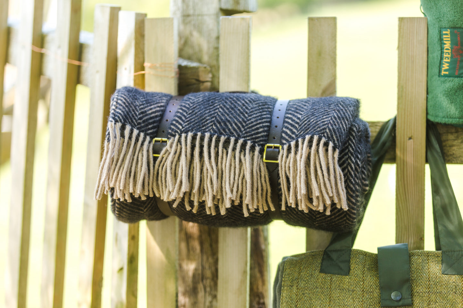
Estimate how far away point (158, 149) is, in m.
1.922
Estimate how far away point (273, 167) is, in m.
1.877
